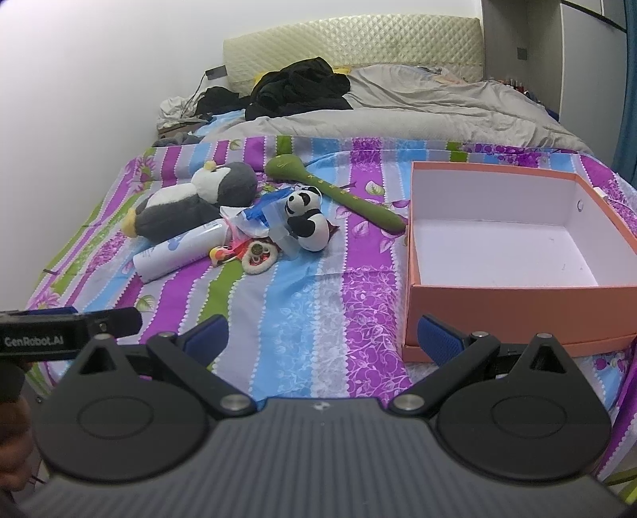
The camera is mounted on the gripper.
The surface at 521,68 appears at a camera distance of 151.9cm.
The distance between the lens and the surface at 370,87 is 106.8cm.
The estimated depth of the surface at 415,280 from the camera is 26.2cm.
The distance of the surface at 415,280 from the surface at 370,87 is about 105.5cm.
